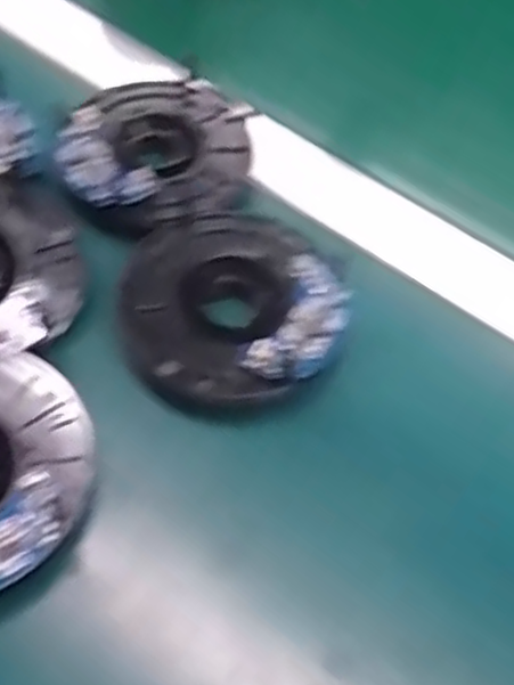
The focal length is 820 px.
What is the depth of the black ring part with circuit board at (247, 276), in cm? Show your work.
Opposite edges: (117, 311), (350, 311)
True span ≈ 10.5 cm
Apparent span = 350 - 117 = 233 px
Distance from the camera = focal length * true span / apparent span = 820 * 10.5 / 233 = 37.0 cm
